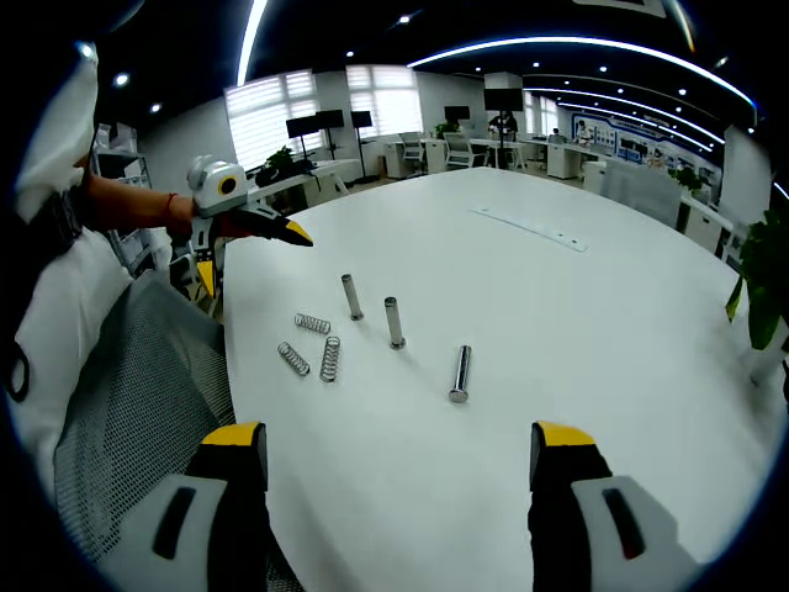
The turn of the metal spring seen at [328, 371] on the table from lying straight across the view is 90°.
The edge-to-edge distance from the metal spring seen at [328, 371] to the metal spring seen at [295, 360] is 1.3 centimeters.
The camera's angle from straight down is 54°.
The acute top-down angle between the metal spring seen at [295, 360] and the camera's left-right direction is 40°.
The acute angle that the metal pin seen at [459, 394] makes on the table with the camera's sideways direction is 76°.
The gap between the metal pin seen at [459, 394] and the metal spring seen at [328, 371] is 11.3 centimeters.
